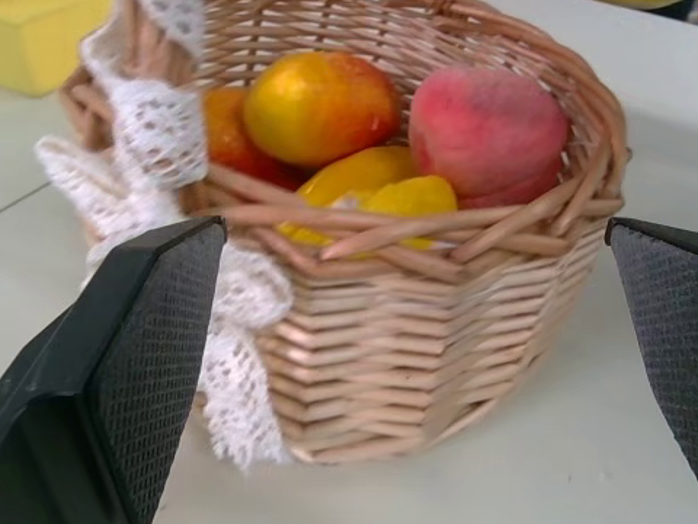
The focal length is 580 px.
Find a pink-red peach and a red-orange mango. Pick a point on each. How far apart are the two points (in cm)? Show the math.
Pink-red peach: at (489, 131), depth ~ 22.1 cm
Red-orange mango: at (322, 104), depth ~ 23.9 cm
Offset in the image plane ~ 6.7 cm
Depth offset = 23.9 - 22.1 = 1.8 cm
Total distance = sqrt(offset in the image plane**2 + depth offset**2) = sqrt(6.7**2 + 1.8**2) = 6.9 cm
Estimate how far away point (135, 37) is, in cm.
11.7
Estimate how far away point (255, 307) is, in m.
0.133
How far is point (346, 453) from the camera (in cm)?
18.7
